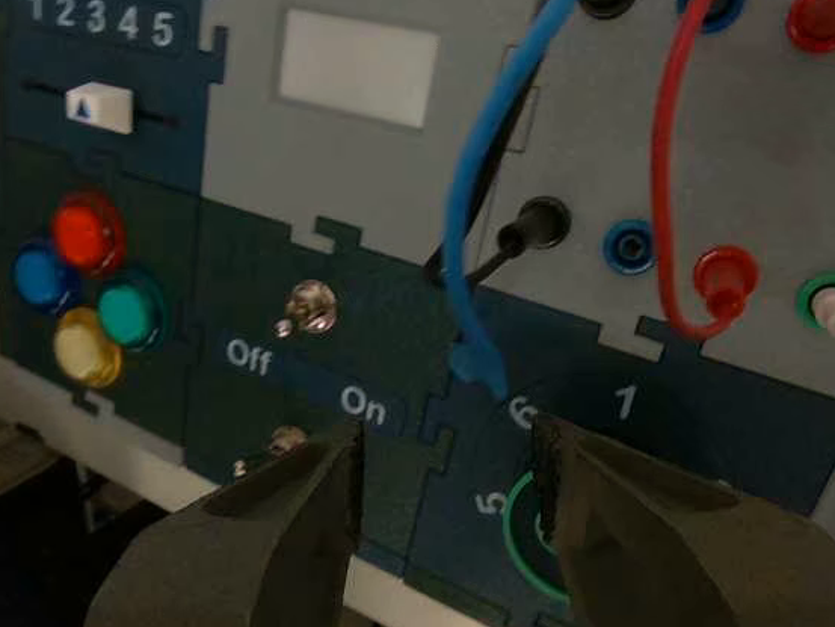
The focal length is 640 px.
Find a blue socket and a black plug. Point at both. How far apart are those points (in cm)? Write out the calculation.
Blue socket: pixel (627, 244), depth ≈ 16.1 cm
Black plug: pixel (533, 227), depth ≈ 15.5 cm
Gap across the image ≈ 2.5 cm
Depth gap = 16.1 − 15.5 = 0.6 cm
Distance = √(gap across the image² + depth gap²) = √(2.5² + 0.6²) = 2.6 cm
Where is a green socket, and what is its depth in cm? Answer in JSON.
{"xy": [834, 299], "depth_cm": 13.6}
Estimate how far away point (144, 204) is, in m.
0.228
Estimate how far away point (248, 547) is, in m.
0.078
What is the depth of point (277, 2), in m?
0.186
